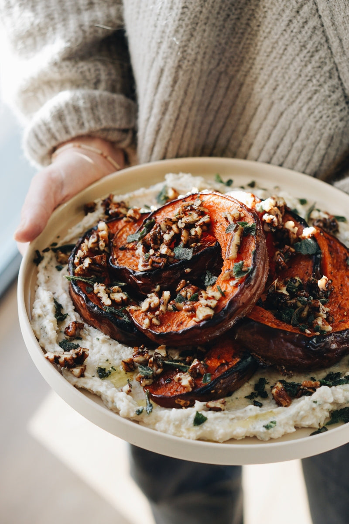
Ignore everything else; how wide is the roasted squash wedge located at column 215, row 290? roughly 99 mm
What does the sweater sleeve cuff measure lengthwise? It measures roughly 107 mm.
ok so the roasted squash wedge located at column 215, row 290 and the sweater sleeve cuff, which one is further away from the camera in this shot Farther: the sweater sleeve cuff
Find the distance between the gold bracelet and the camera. 534 mm from the camera.
